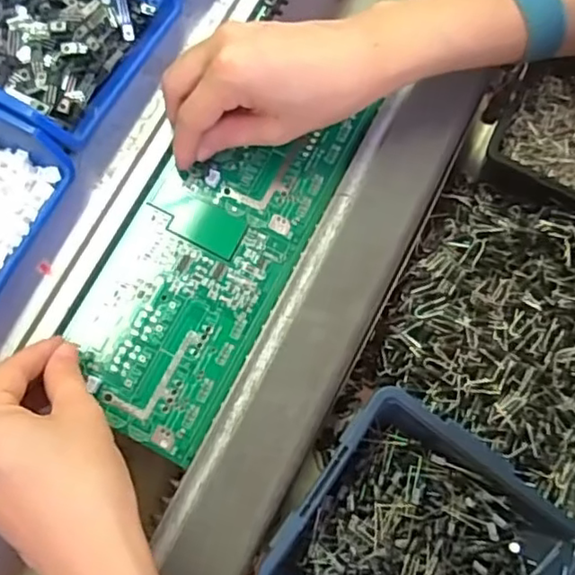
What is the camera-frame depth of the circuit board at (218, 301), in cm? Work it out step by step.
Edges: (374, 107), (177, 467)
Actual span across the line of sight: about 23.3 cm
Span in pixels = sqrt((374 - 177)^2 + (467 - 107)^2) = 410 px
Focal length: about 620 px
Distance from the camera = focal length * actual span / span in pixels = 620 * 23.3 / 410 = 35.2 cm
